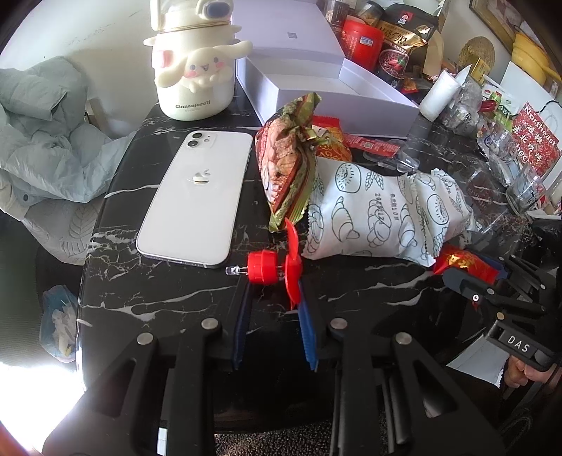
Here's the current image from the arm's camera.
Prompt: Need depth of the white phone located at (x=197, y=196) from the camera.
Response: 16.1 centimeters

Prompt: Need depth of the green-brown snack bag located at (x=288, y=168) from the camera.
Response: 12.5 centimeters

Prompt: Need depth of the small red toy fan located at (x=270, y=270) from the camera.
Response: 11.3 centimeters

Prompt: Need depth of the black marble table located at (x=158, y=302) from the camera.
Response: 12.2 centimeters

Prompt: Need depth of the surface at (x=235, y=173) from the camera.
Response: 17.8 centimeters

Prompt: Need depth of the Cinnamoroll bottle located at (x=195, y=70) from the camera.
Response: 15.5 centimeters

